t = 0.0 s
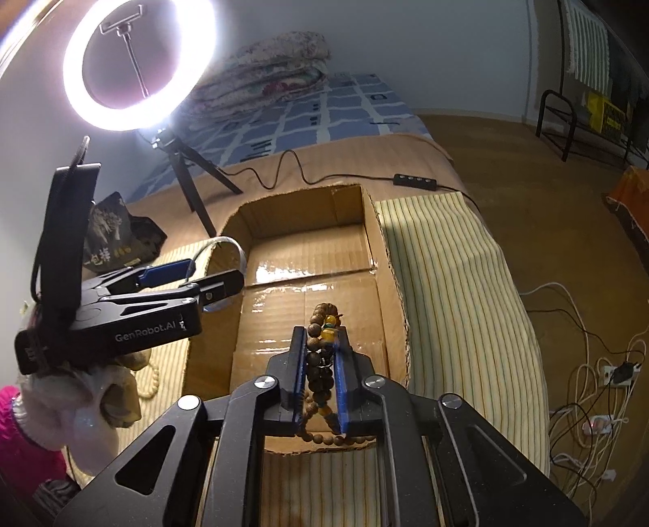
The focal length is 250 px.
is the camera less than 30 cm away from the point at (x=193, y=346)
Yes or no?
yes
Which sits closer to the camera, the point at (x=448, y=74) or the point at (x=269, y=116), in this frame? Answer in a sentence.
It looks like the point at (x=269, y=116) is nearer.
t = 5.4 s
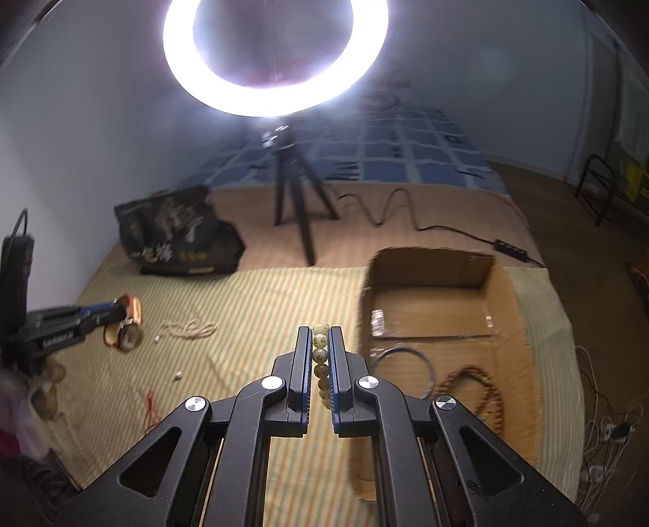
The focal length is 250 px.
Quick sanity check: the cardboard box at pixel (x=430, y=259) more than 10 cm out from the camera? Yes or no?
yes
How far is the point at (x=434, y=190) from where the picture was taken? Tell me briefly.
Roughly 48.0 cm from the viewpoint.
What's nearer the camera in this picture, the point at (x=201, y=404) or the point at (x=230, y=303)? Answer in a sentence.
The point at (x=201, y=404) is nearer the lens.
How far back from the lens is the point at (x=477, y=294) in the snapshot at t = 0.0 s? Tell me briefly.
Looks like 22.7 cm.
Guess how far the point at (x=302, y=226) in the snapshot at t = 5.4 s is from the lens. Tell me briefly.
36.3 cm or so.
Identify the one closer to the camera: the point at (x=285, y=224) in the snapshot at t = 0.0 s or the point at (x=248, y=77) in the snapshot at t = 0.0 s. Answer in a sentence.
The closer one is the point at (x=285, y=224) in the snapshot at t = 0.0 s.
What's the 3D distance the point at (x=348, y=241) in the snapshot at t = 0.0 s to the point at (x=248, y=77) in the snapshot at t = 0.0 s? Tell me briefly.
Looks like 99.4 cm.
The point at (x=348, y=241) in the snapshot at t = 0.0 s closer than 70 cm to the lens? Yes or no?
yes
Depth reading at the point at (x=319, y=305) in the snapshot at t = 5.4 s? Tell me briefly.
Somewhere near 32.2 cm.
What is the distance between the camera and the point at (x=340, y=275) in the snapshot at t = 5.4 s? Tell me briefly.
Roughly 35.2 cm.
